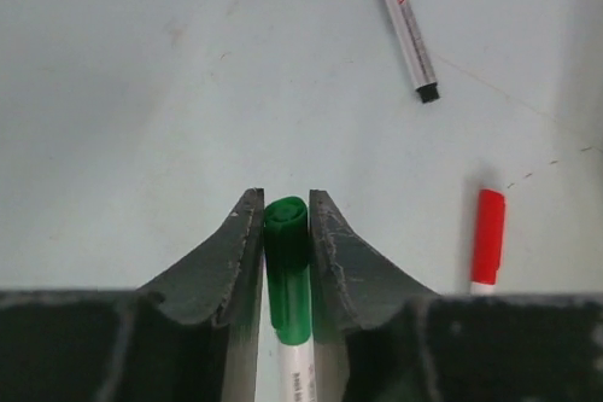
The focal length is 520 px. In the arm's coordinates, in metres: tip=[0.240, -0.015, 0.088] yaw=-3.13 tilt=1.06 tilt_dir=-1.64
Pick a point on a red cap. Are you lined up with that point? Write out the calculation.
Red cap: pixel (491, 199)
Spot straight below the gripper: (288, 207)
Gap right in the image ≈ 0.102 m
Gap up in the image ≈ 0.008 m
Image right, in the arm's axes = (cos(yaw), sin(yaw)) = (cos(-3.13), sin(-3.13)) = (-1.000, -0.012)
Image up, in the arm's axes = (-sin(yaw), cos(yaw)) = (0.012, -1.000)
Move = gap right × image right + gap up × image up = 0.102 × (-1.000, -0.012) + 0.008 × (0.012, -1.000) = (-0.102, -0.009) m
Goal = tip + move = (0.240, -0.015) + (-0.102, -0.009) = (0.138, -0.024) m
Distance to move = √((-0.102)² + (-0.009)²) = 0.102 m
Lined up (within 0.02 m)? 0.102 ≥ 0.02, so no
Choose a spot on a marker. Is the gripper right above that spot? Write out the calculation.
Marker: pixel (416, 48)
Spot straight below the gripper: (288, 207)
Gap right in the image ≈ 0.070 m
Gap up in the image ≈ 0.077 m
Image right, in the arm's axes = (cos(yaw), sin(yaw)) = (cos(-3.13), sin(-3.13)) = (-1.000, -0.012)
Image up, in the arm's axes = (-sin(yaw), cos(yaw)) = (0.012, -1.000)
Move = gap right × image right + gap up × image up = 0.070 × (-1.000, -0.012) + 0.077 × (0.012, -1.000) = (-0.069, -0.078) m
Goal = tip + move = (0.240, -0.015) + (-0.069, -0.078) = (0.171, -0.093) m
Distance to move = √((-0.069)² + (-0.078)²) = 0.104 m
Lined up (within 0.02 m)? 0.104 ≥ 0.02, so no
